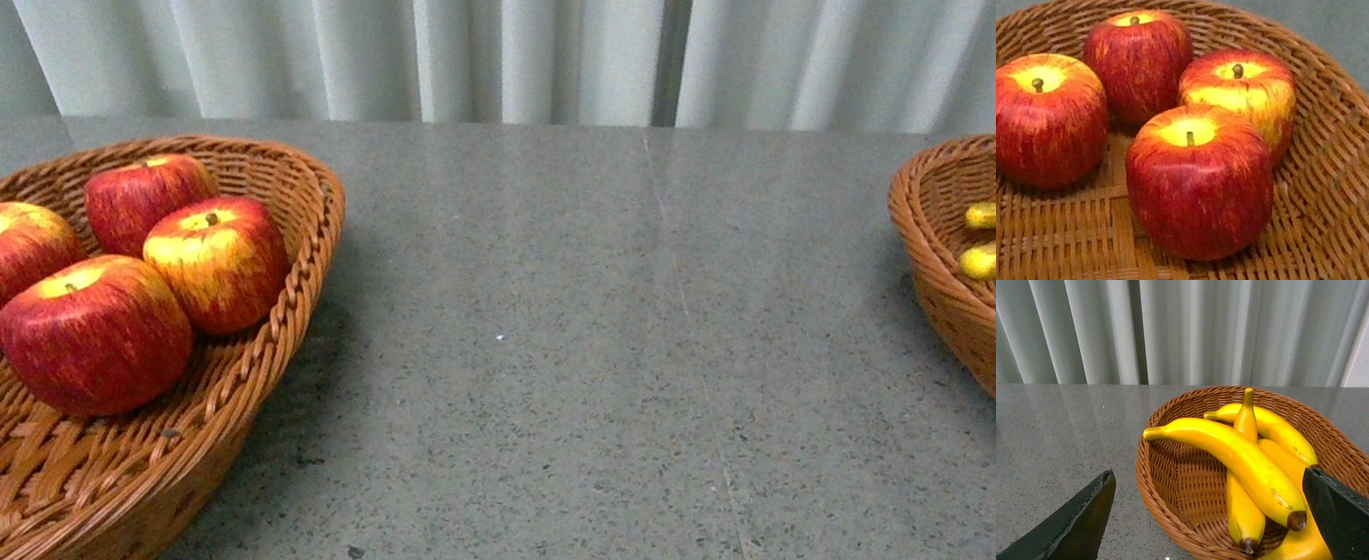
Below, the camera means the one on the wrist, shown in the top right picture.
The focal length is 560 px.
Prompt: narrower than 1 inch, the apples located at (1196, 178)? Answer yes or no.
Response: No

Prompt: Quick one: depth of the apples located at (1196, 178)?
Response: ~9.5 inches

